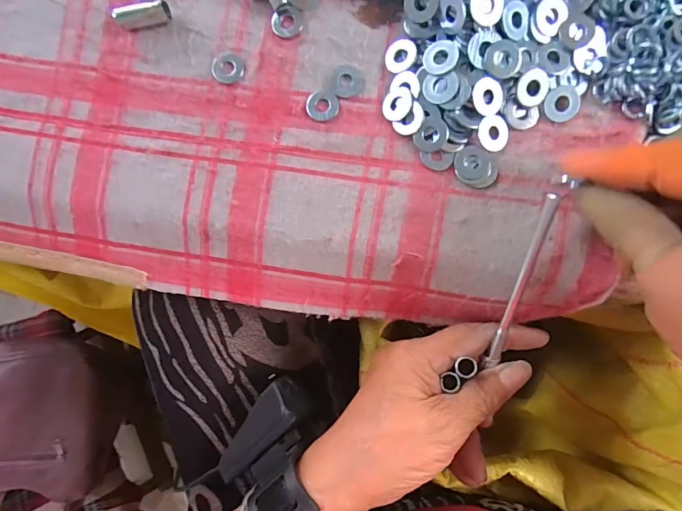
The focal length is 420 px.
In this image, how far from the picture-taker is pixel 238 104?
24.9 centimetres

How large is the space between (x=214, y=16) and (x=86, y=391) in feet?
1.485

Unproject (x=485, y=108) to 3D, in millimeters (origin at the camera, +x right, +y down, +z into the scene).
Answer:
(77, -78, 223)

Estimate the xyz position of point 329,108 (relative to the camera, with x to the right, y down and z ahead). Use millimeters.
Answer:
(-6, -84, 242)

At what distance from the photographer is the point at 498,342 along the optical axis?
9.26 inches

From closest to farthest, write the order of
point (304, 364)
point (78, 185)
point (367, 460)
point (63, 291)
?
point (367, 460), point (78, 185), point (304, 364), point (63, 291)

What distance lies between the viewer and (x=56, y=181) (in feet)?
0.839

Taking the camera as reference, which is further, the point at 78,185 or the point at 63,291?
the point at 63,291

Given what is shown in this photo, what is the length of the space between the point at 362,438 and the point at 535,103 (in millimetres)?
201

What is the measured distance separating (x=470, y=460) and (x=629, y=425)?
16.7cm

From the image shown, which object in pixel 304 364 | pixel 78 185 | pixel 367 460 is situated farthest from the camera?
pixel 304 364

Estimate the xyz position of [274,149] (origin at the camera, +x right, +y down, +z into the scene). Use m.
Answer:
(-0.038, -0.061, 0.244)

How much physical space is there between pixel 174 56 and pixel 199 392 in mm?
213

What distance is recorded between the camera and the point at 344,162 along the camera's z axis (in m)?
0.240

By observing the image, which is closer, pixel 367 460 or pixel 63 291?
pixel 367 460

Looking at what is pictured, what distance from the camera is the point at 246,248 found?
247 millimetres

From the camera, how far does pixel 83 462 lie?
493 mm

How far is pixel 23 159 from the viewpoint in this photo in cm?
25.6

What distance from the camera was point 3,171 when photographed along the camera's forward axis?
0.843 feet

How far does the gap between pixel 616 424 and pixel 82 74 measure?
0.457 m

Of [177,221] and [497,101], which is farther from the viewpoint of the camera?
[177,221]

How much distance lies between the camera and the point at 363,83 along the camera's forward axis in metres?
0.242

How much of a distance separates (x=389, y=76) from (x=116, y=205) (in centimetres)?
17.8
